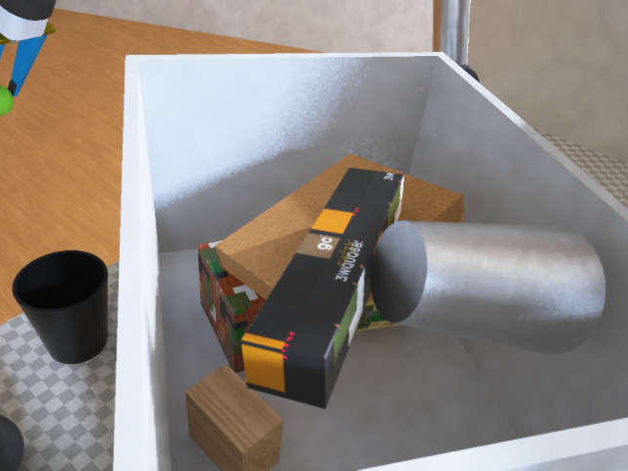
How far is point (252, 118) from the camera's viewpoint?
51.1 cm

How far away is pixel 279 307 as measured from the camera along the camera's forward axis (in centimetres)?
27.9

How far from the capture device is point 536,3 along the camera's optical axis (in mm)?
837

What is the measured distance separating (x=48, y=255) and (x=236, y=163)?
0.195 meters

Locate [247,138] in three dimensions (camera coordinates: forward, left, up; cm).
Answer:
(52.3, 6.5, 9.5)

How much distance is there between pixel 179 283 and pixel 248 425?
0.724ft

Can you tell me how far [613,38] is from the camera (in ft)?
2.604

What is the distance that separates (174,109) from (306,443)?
12.29 inches

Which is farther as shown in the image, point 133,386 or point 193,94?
point 193,94

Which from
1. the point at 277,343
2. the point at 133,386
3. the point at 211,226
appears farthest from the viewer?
the point at 211,226

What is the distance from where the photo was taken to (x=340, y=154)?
56.3 cm

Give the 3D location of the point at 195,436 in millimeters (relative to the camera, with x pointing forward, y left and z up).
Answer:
(410, 92, -155)

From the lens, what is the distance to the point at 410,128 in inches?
22.26

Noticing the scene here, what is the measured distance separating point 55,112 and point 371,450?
2.609m

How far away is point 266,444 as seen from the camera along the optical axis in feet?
1.229

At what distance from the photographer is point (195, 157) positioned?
0.521m

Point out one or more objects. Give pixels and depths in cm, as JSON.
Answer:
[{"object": "cup", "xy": [62, 288], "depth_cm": 47.5}, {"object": "box", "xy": [322, 292], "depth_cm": 28.9}, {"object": "block", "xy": [234, 423], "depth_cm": 36.9}]

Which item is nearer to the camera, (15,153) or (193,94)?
(193,94)
